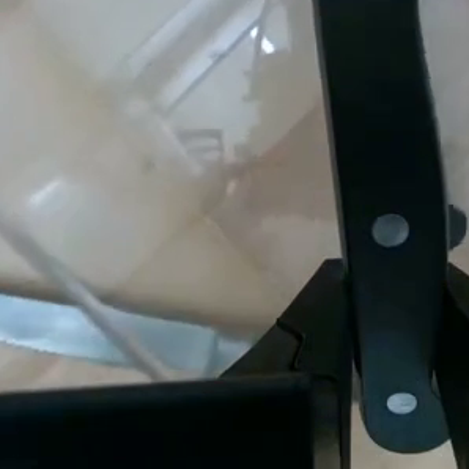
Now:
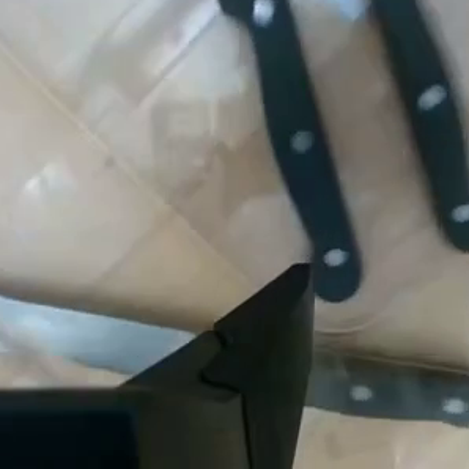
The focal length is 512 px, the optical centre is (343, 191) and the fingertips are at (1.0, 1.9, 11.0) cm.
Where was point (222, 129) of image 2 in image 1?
[253, 140]
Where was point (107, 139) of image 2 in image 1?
[147, 143]
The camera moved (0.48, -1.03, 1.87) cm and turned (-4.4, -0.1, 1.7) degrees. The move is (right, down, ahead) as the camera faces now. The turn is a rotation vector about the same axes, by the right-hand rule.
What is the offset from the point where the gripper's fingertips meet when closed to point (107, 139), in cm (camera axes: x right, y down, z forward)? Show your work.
Same point in image 1: (147, 143)
Lens distortion: small
With the camera's turn undone = (147, 143) rotated by (4.4, 0.1, -1.7) degrees = (144, 109)
Parallax in x = 144 - 107 = 37 px
Pixels from centre = 144 - 343 = -199 px
Depth = (focal length × move right - pixels from centre × move ahead) / parallax = (512 × 0.48 - (-199) × 1.87) / 37 = (245.76 - (-372.13)) / 37 = 617.89 / 37 = 16.7 cm
Right of the camera = (x - centre x) × depth / focal length = (107 - 343) × 16.7 / 512 = -7.7 cm
Down from the camera = (y - centre y) × depth / focal length = (139 - 191) × 16.7 / 512 = -1.7 cm
From the fingertips = (right, down, depth) - fingertips = (-7.7, -1.7, 16.7) - (1.0, 1.9, 11.0) = (-8.7, -3.6, 5.7) cm
Between the fingers? no
